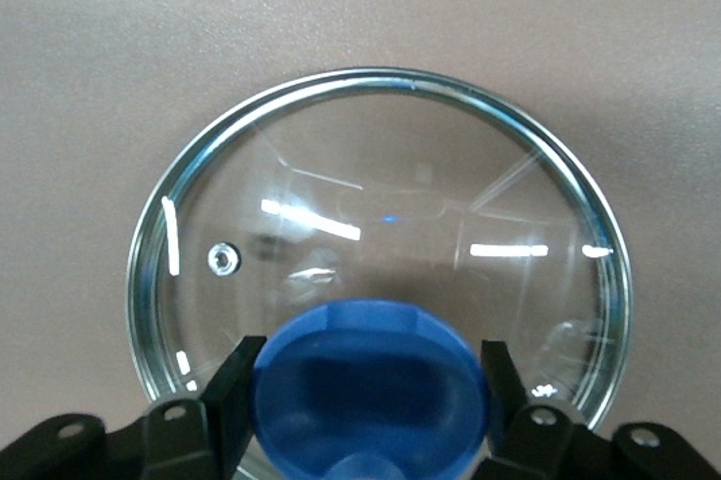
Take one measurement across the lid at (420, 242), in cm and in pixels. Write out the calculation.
Actual size ~ 16.8 cm
Edges: (138, 225), (626, 255)
Size in pixels = sqrt((626 - 138)**2 + (255 - 225)**2) = 489 px
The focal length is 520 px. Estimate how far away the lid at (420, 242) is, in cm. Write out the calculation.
Depth = focal length * actual size / size in pixels = 520 * 16.8 / 489 = 17.9 cm
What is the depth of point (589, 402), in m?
0.184
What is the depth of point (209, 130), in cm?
17.7
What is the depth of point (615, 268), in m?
0.177
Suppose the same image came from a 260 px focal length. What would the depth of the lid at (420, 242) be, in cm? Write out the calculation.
Depth = focal length * actual size / size in pixels = 260 * 16.8 / 489 = 8.9 cm
